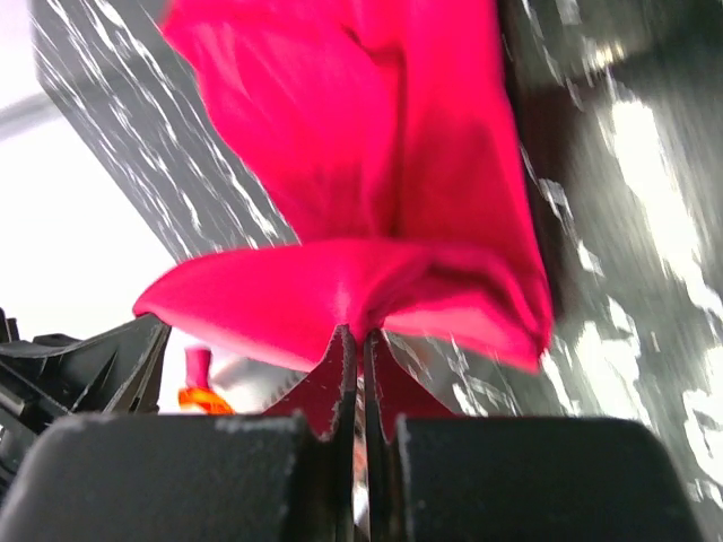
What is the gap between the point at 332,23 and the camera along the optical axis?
0.695 ft

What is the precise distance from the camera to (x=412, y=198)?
0.245 meters

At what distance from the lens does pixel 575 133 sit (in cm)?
17.2

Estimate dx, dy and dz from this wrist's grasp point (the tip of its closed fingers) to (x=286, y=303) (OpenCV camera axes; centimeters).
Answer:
(-3.5, -0.7, 5.5)

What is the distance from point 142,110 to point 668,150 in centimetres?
46.2

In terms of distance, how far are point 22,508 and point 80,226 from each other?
2.640ft

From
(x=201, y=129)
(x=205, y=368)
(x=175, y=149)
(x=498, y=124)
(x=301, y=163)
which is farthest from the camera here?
(x=205, y=368)

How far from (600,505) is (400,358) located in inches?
14.54

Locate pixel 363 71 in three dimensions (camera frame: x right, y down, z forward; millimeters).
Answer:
(-1, -101, 217)

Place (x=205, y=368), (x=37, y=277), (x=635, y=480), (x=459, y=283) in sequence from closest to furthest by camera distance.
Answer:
1. (x=635, y=480)
2. (x=459, y=283)
3. (x=205, y=368)
4. (x=37, y=277)

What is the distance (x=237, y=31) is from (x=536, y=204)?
0.630ft

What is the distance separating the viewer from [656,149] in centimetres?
15.6

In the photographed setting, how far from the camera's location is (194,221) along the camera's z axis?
549 millimetres

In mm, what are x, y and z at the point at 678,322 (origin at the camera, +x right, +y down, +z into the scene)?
(136, 20, 190)

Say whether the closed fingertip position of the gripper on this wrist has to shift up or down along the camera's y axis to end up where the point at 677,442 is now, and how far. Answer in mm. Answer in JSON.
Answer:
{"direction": "down", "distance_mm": 69}

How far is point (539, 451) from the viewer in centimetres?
3.3

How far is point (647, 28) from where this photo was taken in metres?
0.137

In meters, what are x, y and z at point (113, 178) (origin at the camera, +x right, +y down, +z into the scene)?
(-0.397, -0.153, 0.690)

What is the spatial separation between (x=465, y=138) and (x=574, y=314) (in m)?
0.106

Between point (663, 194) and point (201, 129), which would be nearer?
point (663, 194)

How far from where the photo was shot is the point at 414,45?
0.641ft

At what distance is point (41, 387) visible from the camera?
28.4cm

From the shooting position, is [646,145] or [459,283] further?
[459,283]

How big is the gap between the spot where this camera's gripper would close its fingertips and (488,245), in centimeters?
11.1

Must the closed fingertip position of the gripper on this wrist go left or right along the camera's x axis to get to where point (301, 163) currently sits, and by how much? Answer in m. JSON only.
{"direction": "left", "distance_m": 0.041}

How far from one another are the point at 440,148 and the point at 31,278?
0.706m

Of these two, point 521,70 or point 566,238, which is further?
point 566,238
